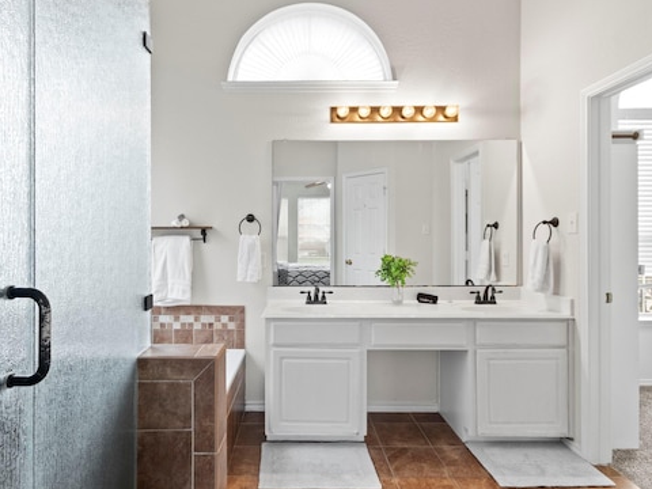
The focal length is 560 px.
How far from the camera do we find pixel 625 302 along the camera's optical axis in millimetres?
3187

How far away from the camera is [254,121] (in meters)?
3.75

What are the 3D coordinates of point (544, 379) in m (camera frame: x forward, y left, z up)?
(3.20, -1.21, -0.75)

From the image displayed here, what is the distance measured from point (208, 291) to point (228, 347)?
404 millimetres

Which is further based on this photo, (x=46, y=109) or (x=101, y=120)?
(x=101, y=120)

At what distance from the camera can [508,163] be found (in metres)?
3.81

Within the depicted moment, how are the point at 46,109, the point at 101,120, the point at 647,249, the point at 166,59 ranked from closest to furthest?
the point at 46,109 < the point at 101,120 < the point at 166,59 < the point at 647,249

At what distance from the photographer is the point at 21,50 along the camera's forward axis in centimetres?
102

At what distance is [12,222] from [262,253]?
279cm

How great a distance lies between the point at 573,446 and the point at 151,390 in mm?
2484

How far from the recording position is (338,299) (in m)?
3.77

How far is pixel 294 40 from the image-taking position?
388 cm

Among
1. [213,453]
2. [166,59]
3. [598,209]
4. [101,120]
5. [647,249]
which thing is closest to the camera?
[101,120]

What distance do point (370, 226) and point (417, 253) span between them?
1.20 ft

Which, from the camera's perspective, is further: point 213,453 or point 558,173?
point 558,173

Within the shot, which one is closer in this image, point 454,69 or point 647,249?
point 454,69

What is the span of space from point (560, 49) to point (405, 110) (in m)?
0.96

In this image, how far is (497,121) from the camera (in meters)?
3.84

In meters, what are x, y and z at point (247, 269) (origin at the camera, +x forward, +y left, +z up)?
(3.64, 0.51, -0.16)

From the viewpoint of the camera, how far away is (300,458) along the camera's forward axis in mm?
3023

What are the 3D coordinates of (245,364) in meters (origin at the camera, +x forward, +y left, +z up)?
(3.78, 0.55, -0.81)

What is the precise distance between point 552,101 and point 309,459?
2.48 m

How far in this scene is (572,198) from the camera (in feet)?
10.3
